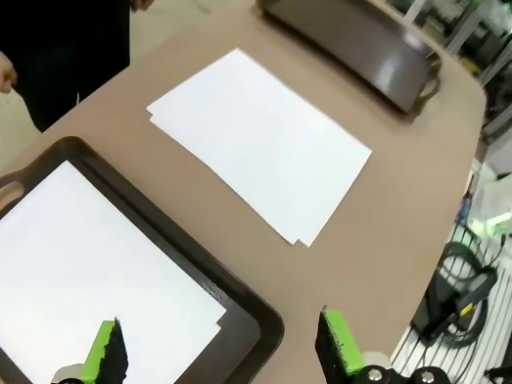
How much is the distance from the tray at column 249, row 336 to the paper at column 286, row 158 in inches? 10.5 inches
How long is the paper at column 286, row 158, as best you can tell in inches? 12.1 inches
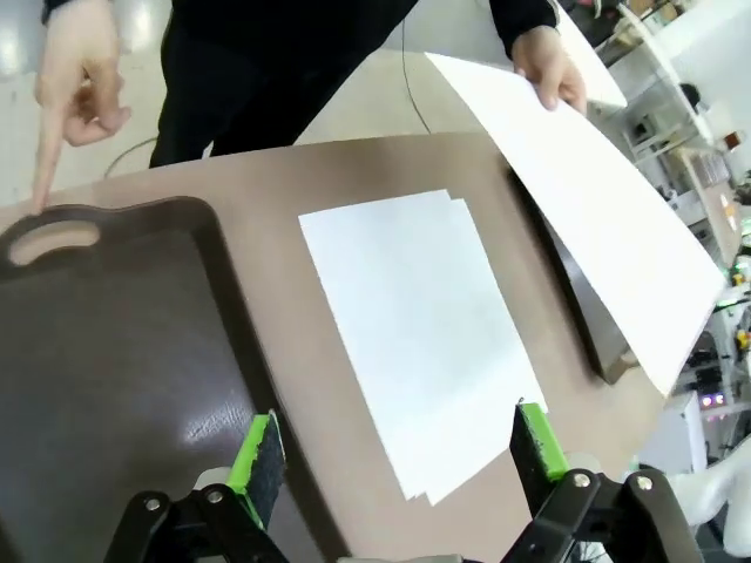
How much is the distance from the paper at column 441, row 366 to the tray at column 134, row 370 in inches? 12.0 inches
